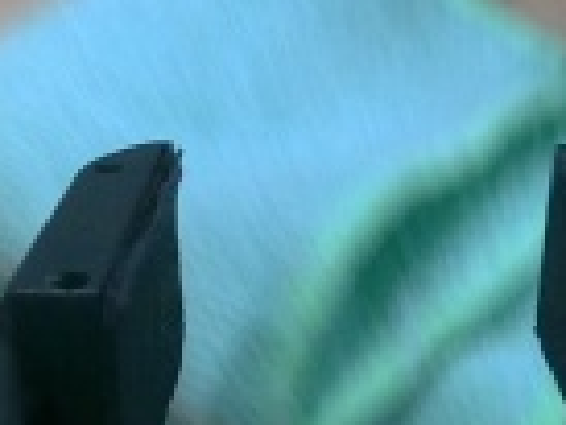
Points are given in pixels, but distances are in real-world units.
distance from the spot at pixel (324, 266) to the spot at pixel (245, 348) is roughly 2.0 centimeters
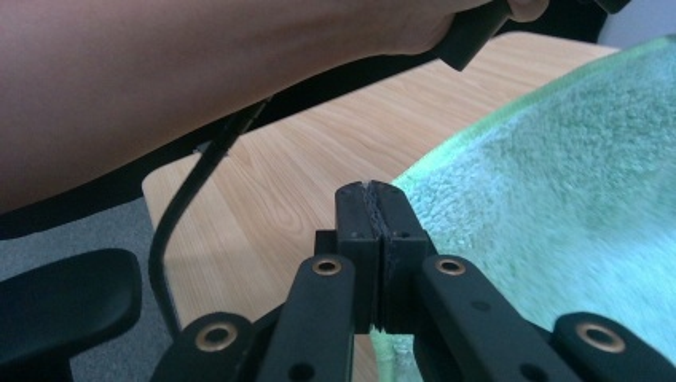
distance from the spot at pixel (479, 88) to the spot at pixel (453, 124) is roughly 9.5 centimeters
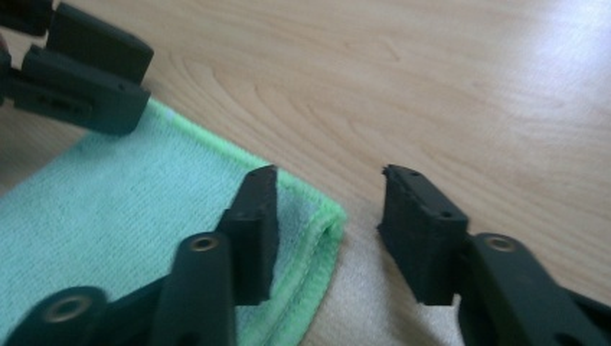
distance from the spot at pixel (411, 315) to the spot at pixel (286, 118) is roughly 9.4 centimeters
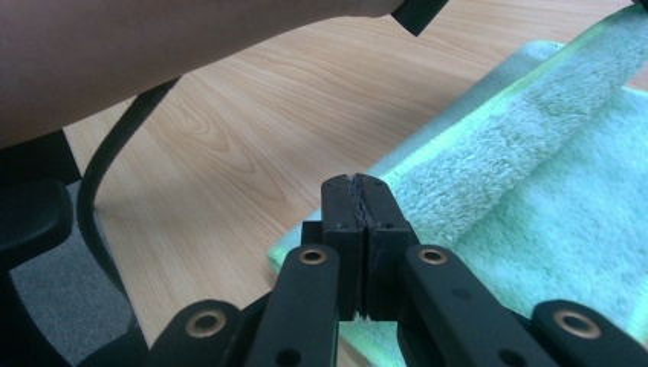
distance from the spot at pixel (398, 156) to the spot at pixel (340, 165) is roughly 3.8 centimeters
